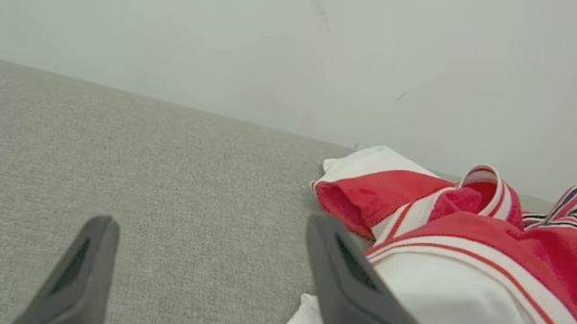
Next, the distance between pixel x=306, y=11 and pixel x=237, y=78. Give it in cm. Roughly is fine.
My estimate is 13 centimetres.
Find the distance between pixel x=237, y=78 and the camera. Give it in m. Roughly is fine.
Estimated at 0.68 metres.
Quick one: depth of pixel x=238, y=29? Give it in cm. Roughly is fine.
That's 64 centimetres.
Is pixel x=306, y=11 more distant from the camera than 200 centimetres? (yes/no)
no
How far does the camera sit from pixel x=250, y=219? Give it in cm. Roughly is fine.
28 centimetres, roughly.
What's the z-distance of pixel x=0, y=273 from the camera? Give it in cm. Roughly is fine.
It's 19 centimetres away.
